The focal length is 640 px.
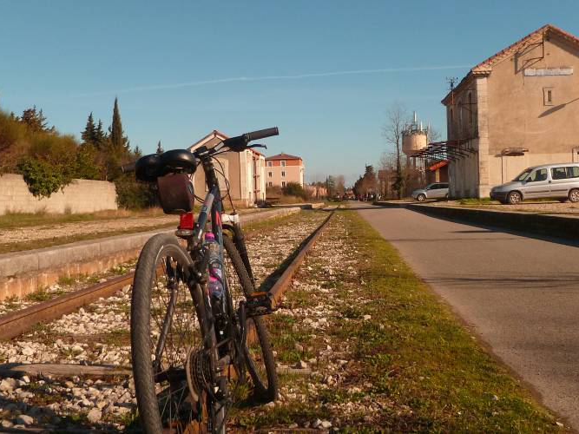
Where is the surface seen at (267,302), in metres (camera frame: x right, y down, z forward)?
(-0.10, 0.41, 3.07)

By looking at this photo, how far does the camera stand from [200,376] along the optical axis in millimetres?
2422

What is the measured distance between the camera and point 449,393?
3.46m

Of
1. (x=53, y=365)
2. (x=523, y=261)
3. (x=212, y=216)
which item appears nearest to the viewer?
(x=212, y=216)

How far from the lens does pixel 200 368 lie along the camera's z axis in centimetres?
243

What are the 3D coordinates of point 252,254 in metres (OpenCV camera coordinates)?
(-0.72, 0.73, 12.38)

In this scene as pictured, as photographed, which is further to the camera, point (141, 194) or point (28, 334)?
point (141, 194)

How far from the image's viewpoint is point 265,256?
1192 cm

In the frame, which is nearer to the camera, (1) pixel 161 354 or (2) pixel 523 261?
(1) pixel 161 354

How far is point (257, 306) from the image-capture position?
3.10 meters

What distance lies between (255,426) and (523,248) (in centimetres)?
1016

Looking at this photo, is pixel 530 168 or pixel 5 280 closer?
pixel 5 280

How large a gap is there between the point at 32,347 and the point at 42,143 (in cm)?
2974

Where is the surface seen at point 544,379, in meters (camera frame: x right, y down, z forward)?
(1.53, 0.98, 3.80)

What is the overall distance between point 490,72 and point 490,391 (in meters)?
37.6

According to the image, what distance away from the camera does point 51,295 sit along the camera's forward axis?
24.6 ft

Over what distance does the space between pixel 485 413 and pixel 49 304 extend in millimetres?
4219

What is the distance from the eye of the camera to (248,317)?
3128mm

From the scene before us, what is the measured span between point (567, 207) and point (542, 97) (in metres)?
14.9

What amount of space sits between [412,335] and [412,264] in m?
5.57

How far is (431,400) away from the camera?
3.35 metres

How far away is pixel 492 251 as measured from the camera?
11788 millimetres

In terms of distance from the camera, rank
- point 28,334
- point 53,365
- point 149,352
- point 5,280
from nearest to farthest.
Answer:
point 149,352 → point 53,365 → point 28,334 → point 5,280
